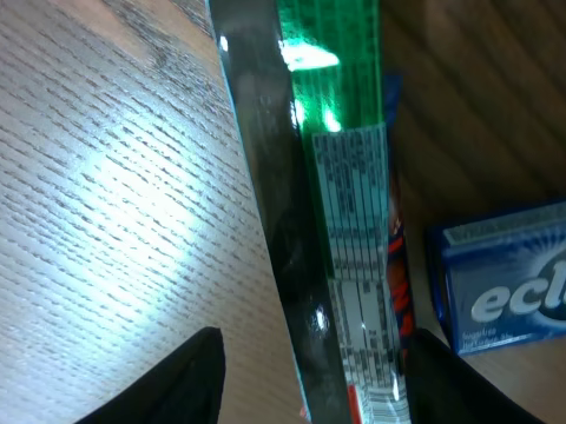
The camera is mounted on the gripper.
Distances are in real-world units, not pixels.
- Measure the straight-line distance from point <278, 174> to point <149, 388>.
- about 0.044 m
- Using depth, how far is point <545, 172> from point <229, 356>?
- about 0.123 m
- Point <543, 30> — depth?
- about 0.094 m
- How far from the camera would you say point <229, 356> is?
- about 0.143 m
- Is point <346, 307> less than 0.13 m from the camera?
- yes
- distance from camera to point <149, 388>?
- about 0.065 m
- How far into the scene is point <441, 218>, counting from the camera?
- about 0.117 m
